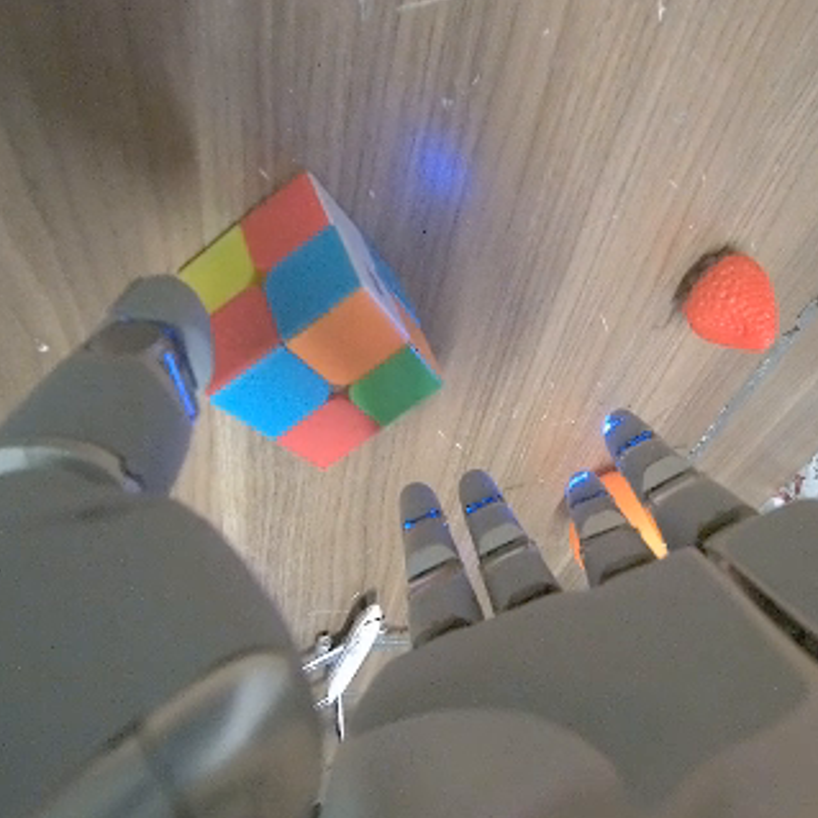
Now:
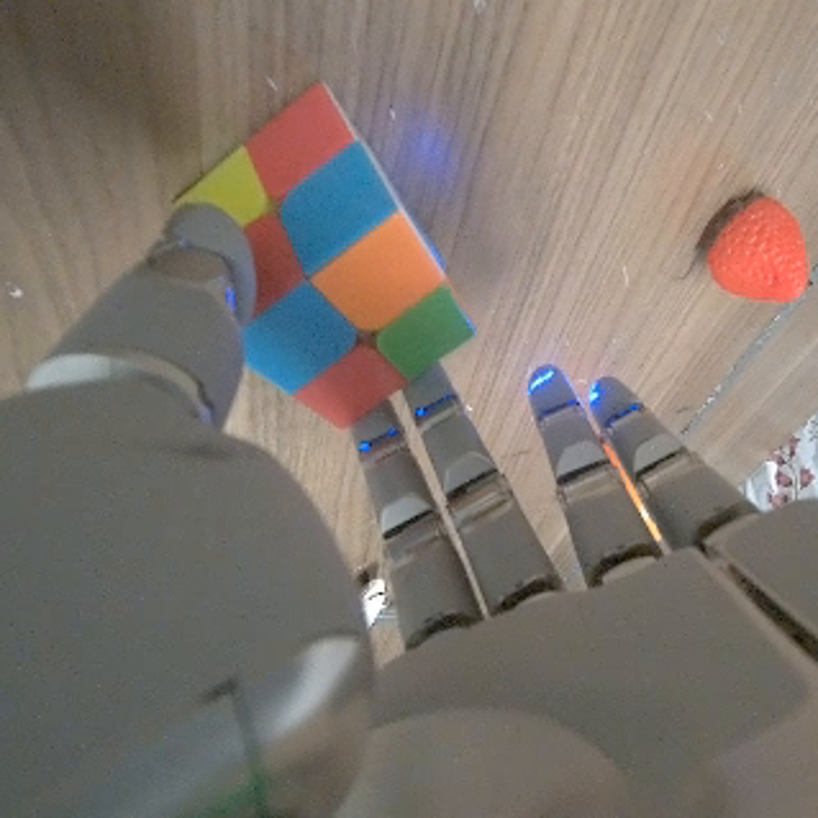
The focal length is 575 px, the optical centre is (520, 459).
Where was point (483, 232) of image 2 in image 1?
[462, 289]
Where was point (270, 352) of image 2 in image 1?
[254, 404]
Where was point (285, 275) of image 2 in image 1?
[265, 340]
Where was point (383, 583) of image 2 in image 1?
[381, 606]
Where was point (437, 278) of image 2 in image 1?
[402, 340]
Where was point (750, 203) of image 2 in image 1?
[721, 259]
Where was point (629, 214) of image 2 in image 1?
[603, 270]
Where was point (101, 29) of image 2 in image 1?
[118, 138]
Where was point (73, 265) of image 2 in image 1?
[91, 325]
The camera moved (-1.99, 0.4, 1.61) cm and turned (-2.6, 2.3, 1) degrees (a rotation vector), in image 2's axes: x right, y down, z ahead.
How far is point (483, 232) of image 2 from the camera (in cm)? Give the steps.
In image 1: (462, 289)
Lens distortion: small, but non-square pixels can throw off triangulation
Estimated depth: about 20.6 cm
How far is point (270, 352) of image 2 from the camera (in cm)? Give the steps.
In image 1: (254, 404)
Lens distortion: small, but non-square pixels can throw off triangulation
Estimated depth: about 13.2 cm
